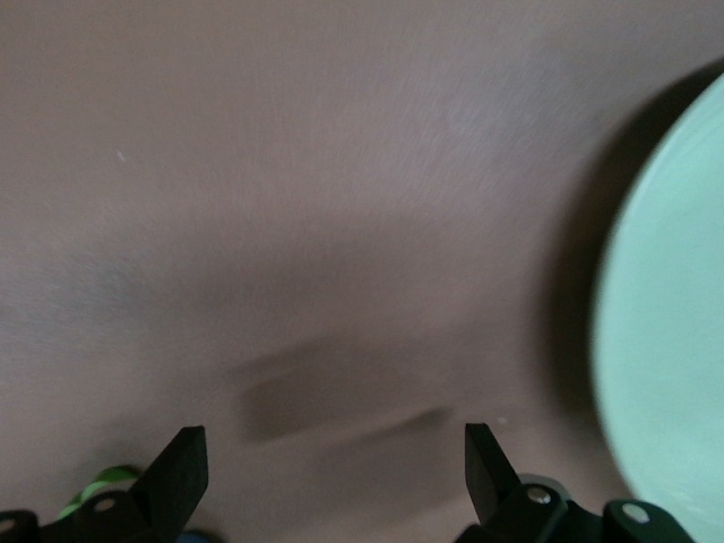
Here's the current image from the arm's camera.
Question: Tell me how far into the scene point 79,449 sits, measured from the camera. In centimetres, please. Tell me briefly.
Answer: The camera sees point 79,449 at a depth of 16.2 cm.

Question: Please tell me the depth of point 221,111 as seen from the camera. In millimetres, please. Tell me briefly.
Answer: From the lens, point 221,111 is about 147 mm away.

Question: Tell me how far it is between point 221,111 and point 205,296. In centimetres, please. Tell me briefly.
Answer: The distance separating point 221,111 and point 205,296 is roughly 6.4 cm.

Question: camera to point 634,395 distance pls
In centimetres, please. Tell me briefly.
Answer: The camera is separated from point 634,395 by 15.4 cm.

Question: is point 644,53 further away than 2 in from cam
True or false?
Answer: True

